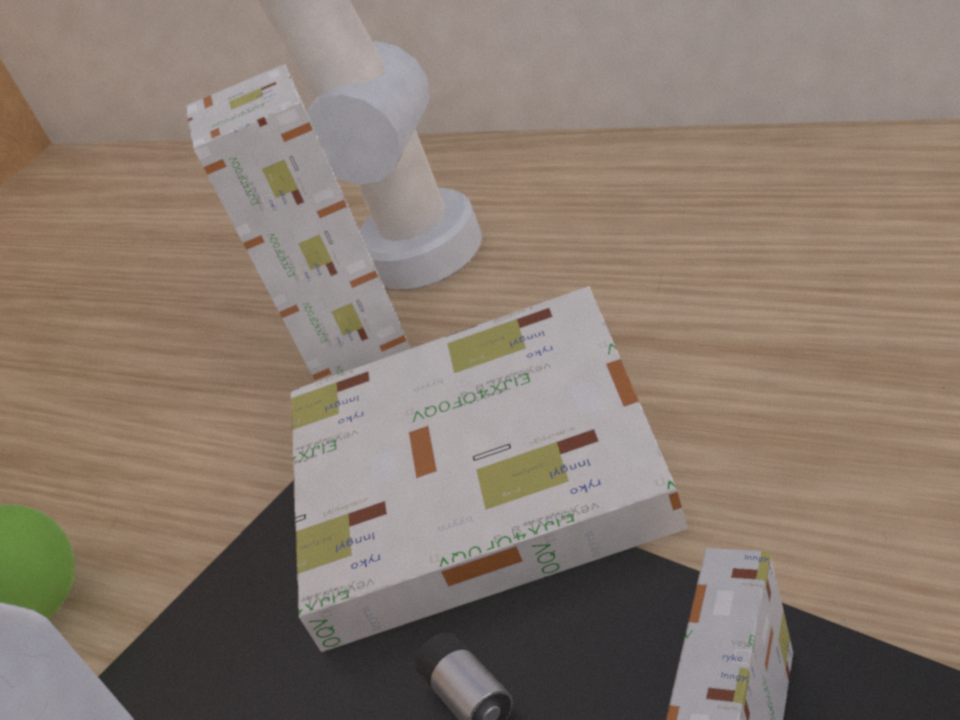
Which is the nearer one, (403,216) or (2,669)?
(2,669)

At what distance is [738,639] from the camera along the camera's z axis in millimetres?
466

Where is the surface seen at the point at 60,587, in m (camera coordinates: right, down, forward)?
(-0.254, 0.138, 0.698)

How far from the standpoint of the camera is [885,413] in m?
0.639

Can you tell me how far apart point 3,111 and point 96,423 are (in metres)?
0.591

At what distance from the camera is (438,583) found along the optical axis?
0.611 meters

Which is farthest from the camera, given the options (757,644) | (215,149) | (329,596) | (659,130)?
(659,130)

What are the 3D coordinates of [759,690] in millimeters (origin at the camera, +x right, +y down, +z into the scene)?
(115, 136, 473)

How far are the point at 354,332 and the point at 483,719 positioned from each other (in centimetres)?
31.6

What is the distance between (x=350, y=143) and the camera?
80.8 centimetres

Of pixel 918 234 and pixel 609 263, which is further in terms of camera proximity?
pixel 609 263

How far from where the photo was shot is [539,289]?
0.830 m

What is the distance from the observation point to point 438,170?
1.014 m

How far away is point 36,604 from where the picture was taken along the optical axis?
0.684m

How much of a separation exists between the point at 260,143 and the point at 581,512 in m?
0.295

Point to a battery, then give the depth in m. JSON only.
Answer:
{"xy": [462, 680], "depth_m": 0.554}

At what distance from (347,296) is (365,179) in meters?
0.104

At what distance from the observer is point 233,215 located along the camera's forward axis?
0.715 metres
